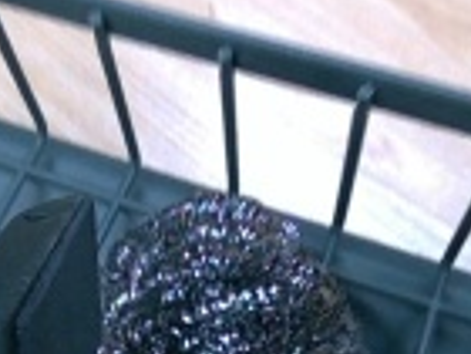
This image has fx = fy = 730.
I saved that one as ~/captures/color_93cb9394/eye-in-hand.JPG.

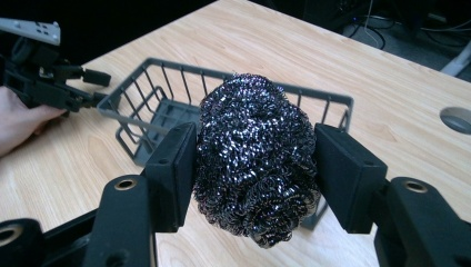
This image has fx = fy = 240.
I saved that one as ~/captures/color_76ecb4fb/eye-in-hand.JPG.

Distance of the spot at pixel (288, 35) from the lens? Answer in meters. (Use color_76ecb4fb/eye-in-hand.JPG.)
0.478
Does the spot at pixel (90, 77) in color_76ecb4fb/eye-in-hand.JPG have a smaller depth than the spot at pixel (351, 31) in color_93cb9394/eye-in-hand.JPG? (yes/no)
No
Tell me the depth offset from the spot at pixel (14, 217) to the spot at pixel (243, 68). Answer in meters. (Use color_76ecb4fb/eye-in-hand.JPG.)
0.139
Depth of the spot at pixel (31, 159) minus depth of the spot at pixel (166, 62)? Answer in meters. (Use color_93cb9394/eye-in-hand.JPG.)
-0.065
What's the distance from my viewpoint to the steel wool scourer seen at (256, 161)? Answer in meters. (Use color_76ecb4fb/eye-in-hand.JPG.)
0.083
